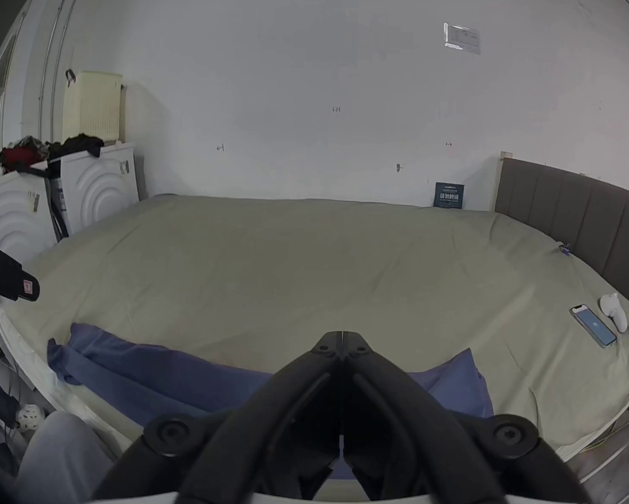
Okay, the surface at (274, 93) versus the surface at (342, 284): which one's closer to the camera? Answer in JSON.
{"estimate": "surface at (342, 284)"}

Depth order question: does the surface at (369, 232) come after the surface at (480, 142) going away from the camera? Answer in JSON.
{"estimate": false}

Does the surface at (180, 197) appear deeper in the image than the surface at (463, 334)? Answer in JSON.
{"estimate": true}

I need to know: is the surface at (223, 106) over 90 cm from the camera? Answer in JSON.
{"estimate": true}

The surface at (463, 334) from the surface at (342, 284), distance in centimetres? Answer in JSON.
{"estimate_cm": 26.5}

